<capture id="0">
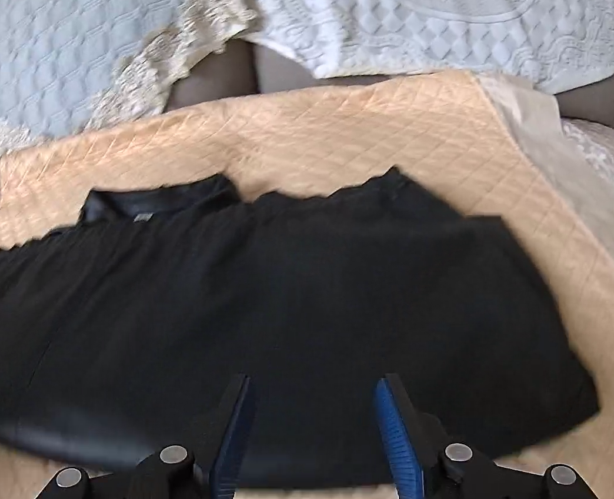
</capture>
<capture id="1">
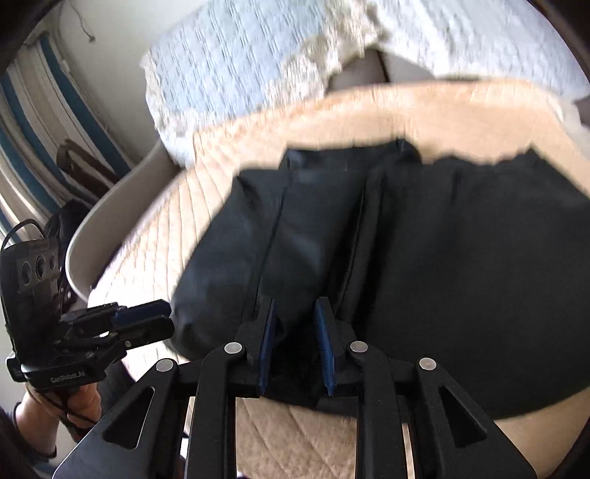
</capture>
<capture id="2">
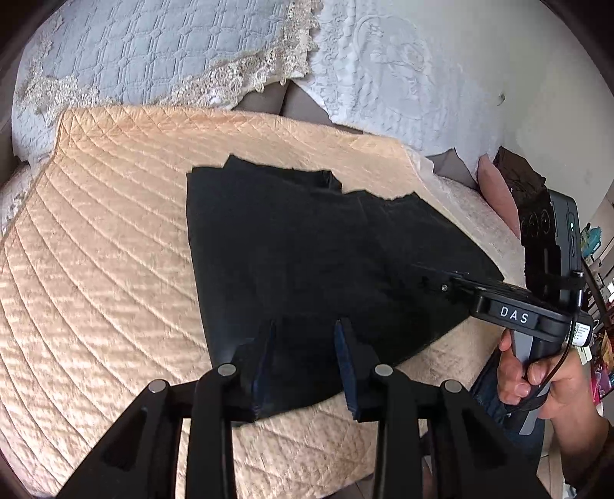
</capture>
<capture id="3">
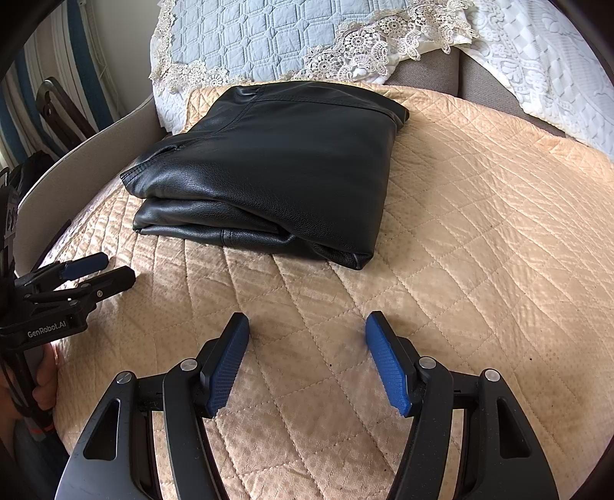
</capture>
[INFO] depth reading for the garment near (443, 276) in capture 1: 13.3 centimetres
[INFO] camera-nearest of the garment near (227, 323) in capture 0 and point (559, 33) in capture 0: the garment near (227, 323) in capture 0
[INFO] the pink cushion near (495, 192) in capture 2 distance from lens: 82.3 centimetres
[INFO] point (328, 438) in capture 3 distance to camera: 8.0 centimetres
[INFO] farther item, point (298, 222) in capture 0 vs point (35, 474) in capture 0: point (298, 222) in capture 0
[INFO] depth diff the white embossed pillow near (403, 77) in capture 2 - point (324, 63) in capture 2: 7.5 centimetres
